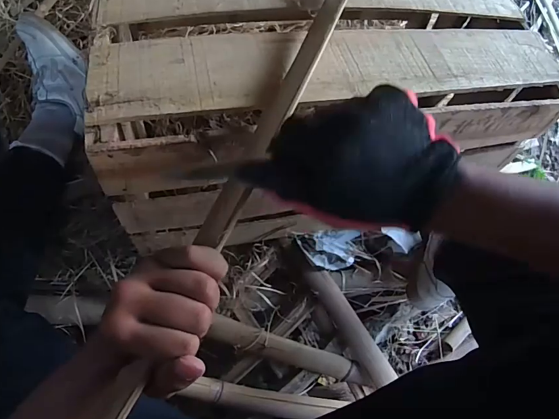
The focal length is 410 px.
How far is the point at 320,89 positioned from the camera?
35.4 centimetres

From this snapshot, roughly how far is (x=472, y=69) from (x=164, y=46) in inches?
13.14

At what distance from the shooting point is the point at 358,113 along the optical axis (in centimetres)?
25.3

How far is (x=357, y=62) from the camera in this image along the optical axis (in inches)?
14.76

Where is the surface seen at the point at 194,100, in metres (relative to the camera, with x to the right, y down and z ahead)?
(-0.071, -0.092, 0.326)

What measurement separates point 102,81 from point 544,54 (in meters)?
0.550

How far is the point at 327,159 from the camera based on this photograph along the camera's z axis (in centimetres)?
25.8

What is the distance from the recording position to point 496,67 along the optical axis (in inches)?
16.11

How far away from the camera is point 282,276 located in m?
0.653

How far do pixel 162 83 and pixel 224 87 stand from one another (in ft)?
0.180

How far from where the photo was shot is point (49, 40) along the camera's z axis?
59.4 centimetres

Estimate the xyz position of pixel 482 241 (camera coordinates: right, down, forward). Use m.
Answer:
(0.146, 0.027, 0.264)

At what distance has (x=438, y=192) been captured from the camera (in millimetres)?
260

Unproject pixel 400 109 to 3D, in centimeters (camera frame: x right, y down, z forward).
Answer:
(8.2, -6.4, 25.8)

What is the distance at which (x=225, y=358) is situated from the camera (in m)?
0.683

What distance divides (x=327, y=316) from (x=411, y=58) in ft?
1.469
